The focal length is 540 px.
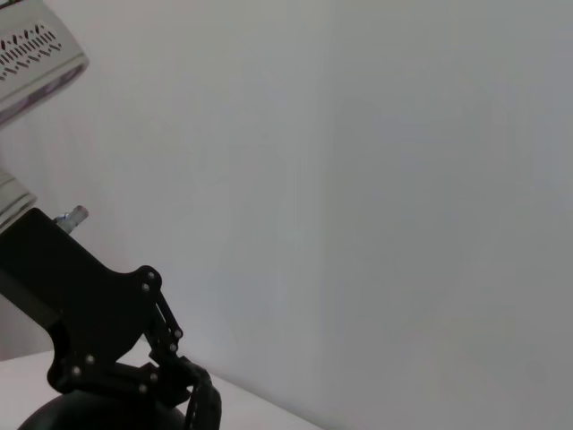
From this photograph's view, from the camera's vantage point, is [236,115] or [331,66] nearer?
[331,66]

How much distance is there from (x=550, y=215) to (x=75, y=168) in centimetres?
73.5

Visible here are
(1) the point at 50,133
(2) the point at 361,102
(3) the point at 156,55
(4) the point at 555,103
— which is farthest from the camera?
(1) the point at 50,133

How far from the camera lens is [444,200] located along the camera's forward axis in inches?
17.38

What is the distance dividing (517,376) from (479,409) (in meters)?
0.046

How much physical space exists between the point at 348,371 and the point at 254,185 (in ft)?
0.717

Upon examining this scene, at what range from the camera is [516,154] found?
39.9 centimetres

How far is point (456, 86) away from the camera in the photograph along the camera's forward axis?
42.3 centimetres

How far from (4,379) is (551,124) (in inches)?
27.49

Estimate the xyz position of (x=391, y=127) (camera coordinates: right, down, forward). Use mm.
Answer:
(85, -76, 467)

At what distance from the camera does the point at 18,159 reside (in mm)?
1045

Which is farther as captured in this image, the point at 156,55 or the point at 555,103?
the point at 156,55

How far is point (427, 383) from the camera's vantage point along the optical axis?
0.473m

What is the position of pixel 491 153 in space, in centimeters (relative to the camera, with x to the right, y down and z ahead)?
(15.0, -4.7, 41.1)

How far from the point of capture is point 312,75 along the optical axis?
0.519 meters

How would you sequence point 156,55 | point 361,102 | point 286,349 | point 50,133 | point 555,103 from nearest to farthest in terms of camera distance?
point 555,103 < point 361,102 < point 286,349 < point 156,55 < point 50,133

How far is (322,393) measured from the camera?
0.562 metres

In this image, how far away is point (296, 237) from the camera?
0.561m

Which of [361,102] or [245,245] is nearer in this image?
[361,102]

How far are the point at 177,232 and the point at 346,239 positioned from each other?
283mm

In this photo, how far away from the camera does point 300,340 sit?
57.7 cm

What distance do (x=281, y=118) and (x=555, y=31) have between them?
0.265 metres

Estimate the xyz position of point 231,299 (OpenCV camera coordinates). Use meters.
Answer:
(-0.073, 0.100, 0.652)
